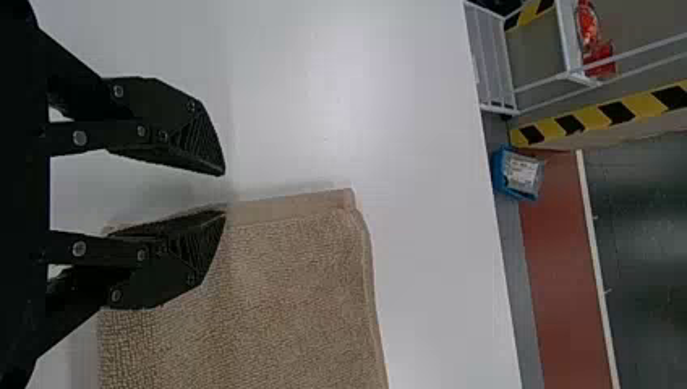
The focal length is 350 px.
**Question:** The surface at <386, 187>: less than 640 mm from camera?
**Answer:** yes

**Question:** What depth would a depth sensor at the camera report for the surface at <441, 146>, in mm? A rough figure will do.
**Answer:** Approximately 340 mm.

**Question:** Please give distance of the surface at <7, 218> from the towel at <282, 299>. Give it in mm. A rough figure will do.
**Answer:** Looks like 159 mm.

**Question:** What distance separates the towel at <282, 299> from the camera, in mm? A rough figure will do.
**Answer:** Roughly 228 mm from the viewpoint.

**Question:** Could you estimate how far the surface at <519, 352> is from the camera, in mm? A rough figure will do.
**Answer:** Maybe 1784 mm.

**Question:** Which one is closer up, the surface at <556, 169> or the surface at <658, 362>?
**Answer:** The surface at <556, 169> is nearer.

